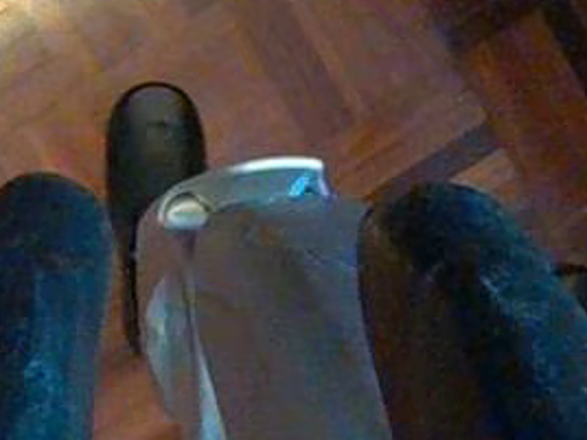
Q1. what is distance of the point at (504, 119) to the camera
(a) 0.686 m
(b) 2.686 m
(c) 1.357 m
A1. (a) 0.686 m

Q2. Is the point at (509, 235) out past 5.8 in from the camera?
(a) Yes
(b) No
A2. (b) No

